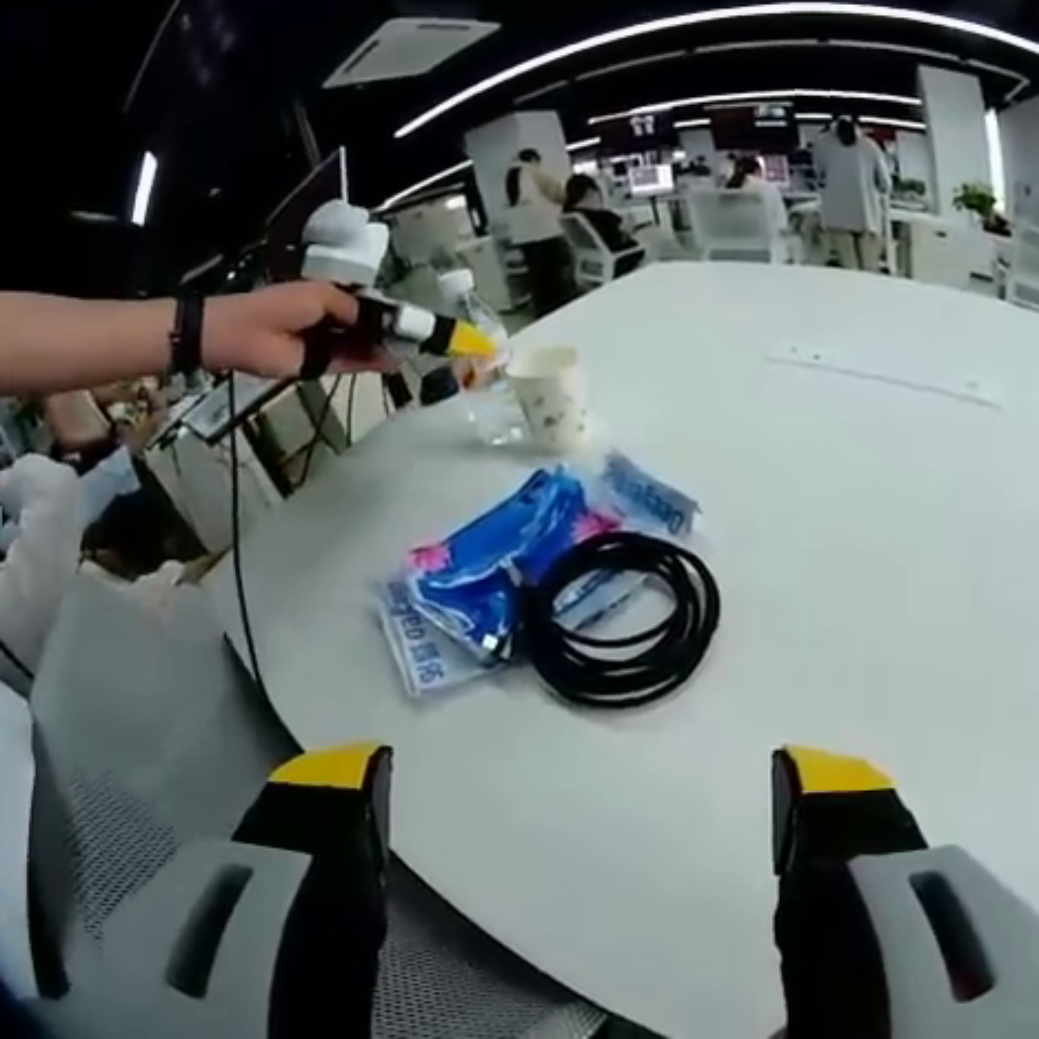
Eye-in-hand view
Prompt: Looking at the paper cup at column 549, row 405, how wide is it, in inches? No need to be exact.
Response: 2

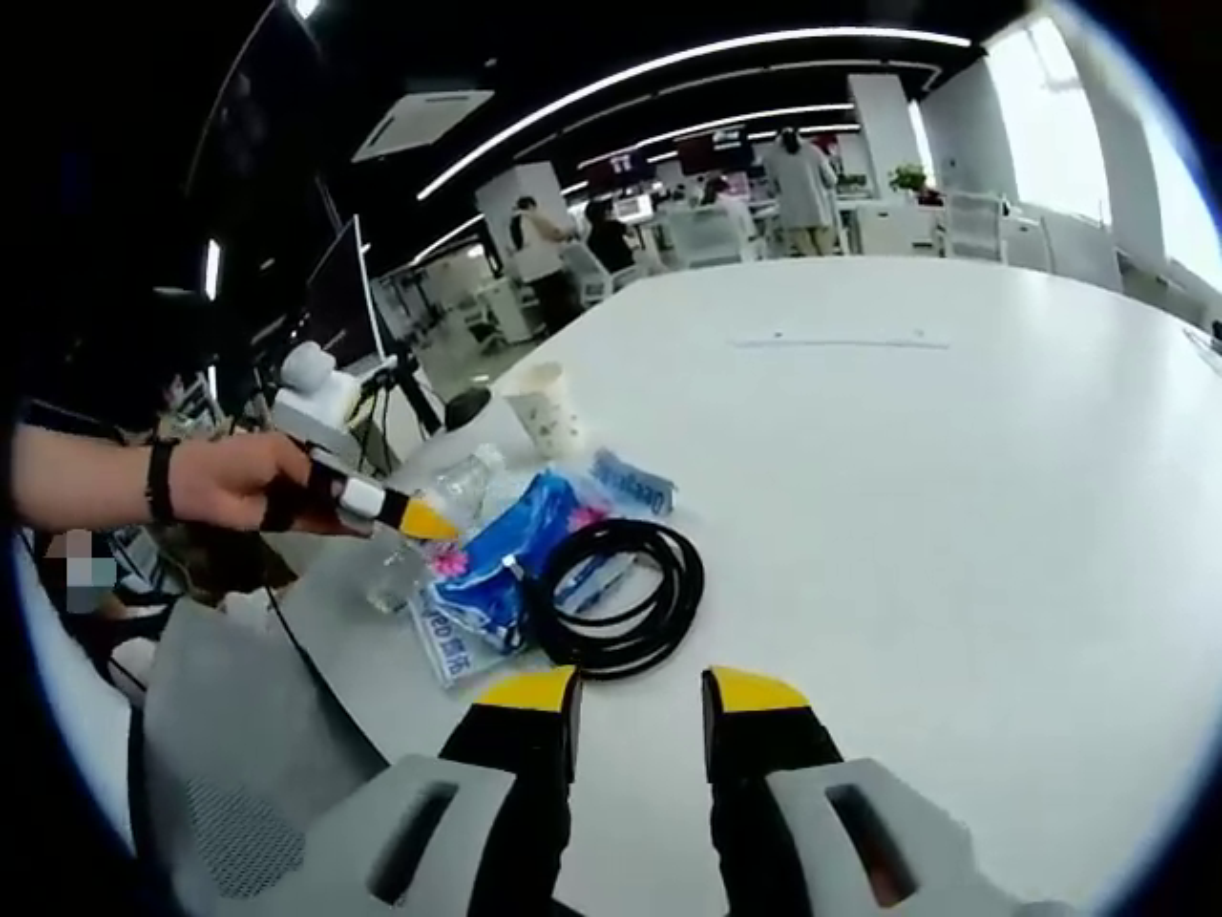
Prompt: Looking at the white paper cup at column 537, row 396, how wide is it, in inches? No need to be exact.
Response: 2

